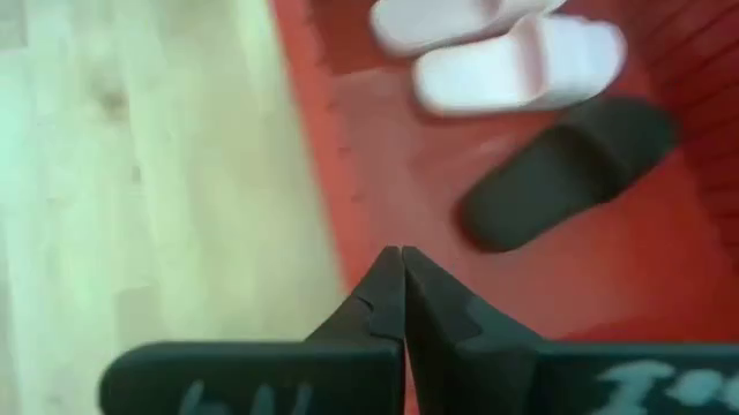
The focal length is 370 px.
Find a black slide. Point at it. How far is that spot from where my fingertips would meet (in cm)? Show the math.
Where the fingertips would meet: at (406, 269), depth ≈ 10.9 cm
Black slide: at (591, 155), depth ≈ 39.6 cm
Forward = object depth − fingertip depth = 39.6 − 10.9 = 28.7 cm
Right of the fingertips ≈ 22.6 cm
Down from the fingertips ≈ -7.3 cm
Total distance = √(forward² + right² + down²) = √(28.7² + 22.6² + (-7.3)²) = 37.3 cm
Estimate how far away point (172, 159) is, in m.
0.428
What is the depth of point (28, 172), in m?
0.411
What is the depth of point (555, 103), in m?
0.434
